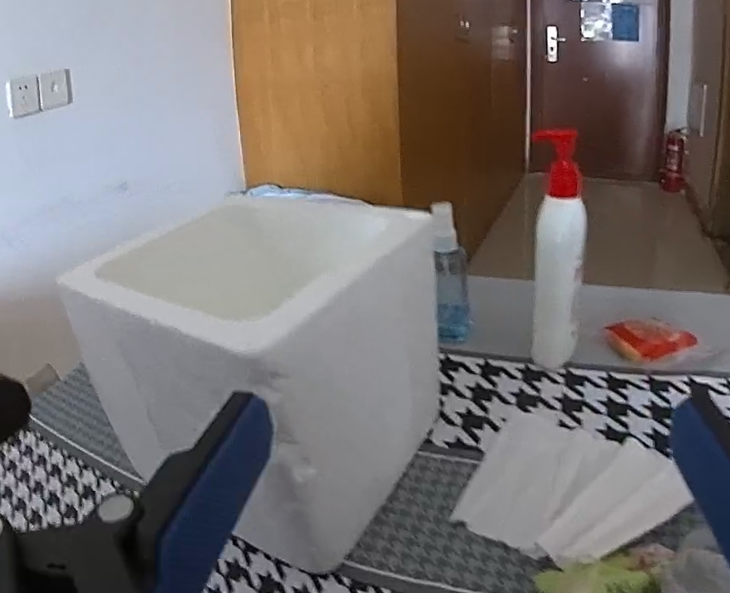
the foam box seen at x=265, y=356 observed depth (metres):
0.2
distance from camera to the spot at x=366, y=111 (metres):
1.5
closest to lens, the spot at x=71, y=449 or the spot at x=609, y=52:
spot at x=71, y=449
lens-to-spot at x=509, y=163 distance (metres):
3.1
d(the foam box seen at x=265, y=356, the spot at x=259, y=230) (metres):
0.2
foreground pick, the spot at x=259, y=230 vs the spot at x=673, y=47:
spot at x=259, y=230
